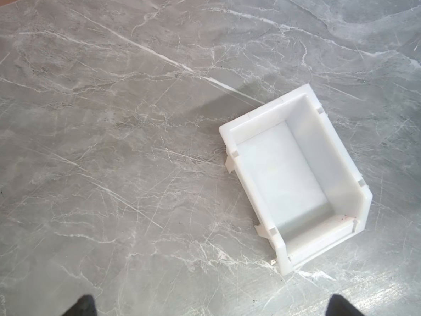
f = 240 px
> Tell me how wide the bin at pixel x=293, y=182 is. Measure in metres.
0.124
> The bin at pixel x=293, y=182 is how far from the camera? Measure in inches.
13.3
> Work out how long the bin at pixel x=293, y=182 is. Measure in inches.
7.2
